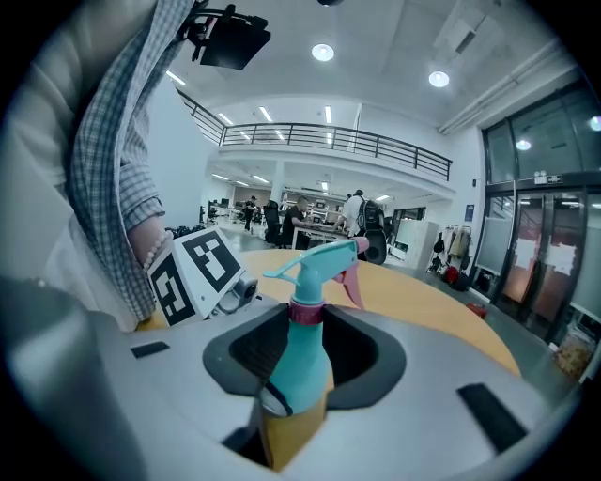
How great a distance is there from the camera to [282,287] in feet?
1.34

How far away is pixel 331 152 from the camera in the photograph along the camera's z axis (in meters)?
3.43

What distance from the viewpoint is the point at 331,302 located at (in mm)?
364

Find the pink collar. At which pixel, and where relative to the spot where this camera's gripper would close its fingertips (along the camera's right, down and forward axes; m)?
(307, 313), offset (0.009, -0.005, -0.024)

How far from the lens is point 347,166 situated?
137.80 inches

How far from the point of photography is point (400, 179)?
10.826 feet
